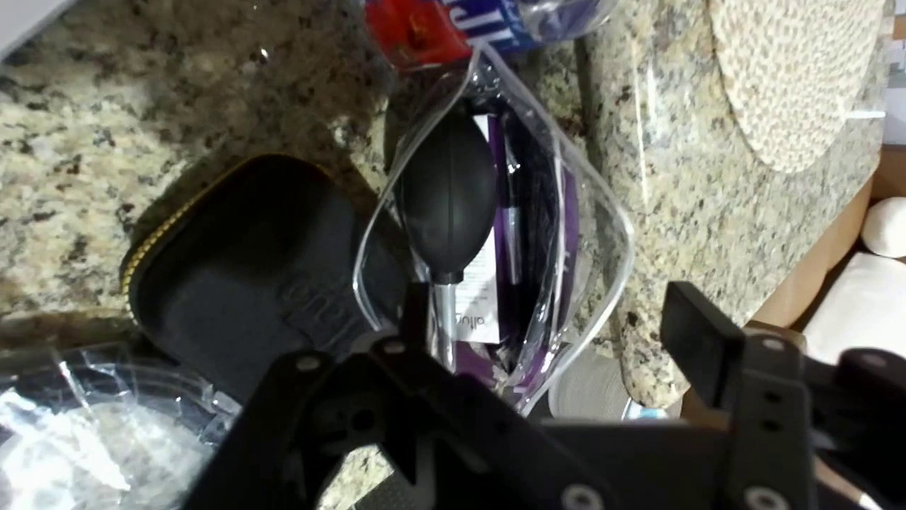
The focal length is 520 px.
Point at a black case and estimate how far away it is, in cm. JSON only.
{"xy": [237, 275], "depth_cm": 20.9}
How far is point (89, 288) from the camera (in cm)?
22.4
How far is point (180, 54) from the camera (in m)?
0.23
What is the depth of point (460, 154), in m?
0.25
